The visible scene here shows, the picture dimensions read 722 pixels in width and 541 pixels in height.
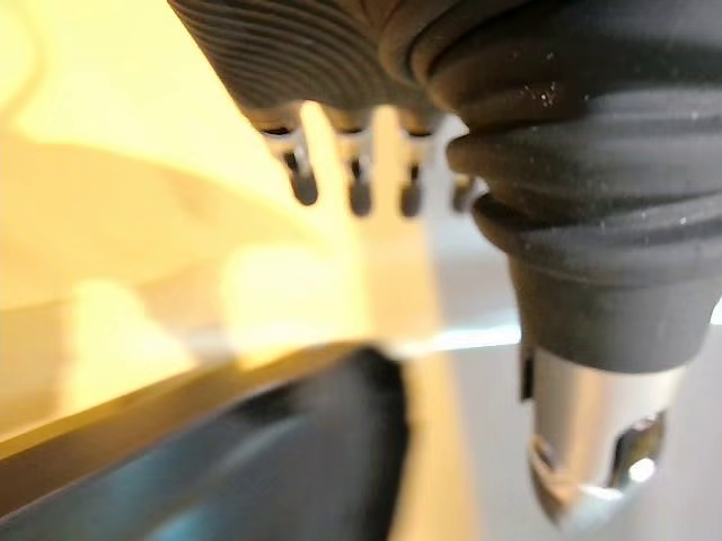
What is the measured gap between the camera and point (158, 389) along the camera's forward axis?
0.128 meters

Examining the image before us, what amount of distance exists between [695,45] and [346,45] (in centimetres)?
5.9

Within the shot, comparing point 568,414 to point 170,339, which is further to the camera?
point 170,339

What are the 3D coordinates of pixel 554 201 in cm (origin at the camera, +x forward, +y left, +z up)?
(5.1, -2.7, 1.2)

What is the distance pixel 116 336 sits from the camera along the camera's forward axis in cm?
12.3

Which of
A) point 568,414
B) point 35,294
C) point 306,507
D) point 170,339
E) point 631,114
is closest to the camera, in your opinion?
point 631,114

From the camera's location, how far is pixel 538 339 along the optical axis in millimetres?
65

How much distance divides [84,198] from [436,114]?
0.119m

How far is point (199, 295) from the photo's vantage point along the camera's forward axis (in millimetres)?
150

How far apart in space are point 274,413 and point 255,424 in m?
0.011

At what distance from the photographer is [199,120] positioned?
0.154 metres

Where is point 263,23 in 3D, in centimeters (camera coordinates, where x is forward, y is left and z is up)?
(6.6, 2.1, 5.0)

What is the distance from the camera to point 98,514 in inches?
4.70

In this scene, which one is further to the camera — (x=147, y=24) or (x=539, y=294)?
(x=147, y=24)

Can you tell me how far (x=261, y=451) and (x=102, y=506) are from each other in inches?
2.47

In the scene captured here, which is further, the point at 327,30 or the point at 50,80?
the point at 50,80

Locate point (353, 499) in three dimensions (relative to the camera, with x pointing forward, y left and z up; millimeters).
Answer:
(215, 11, -138)

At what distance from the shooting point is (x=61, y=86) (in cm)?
11.2

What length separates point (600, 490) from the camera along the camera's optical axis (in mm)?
68

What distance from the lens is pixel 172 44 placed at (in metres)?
0.145

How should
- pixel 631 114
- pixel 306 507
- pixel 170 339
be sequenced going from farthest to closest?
pixel 306 507
pixel 170 339
pixel 631 114

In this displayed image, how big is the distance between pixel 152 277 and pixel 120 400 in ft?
0.149
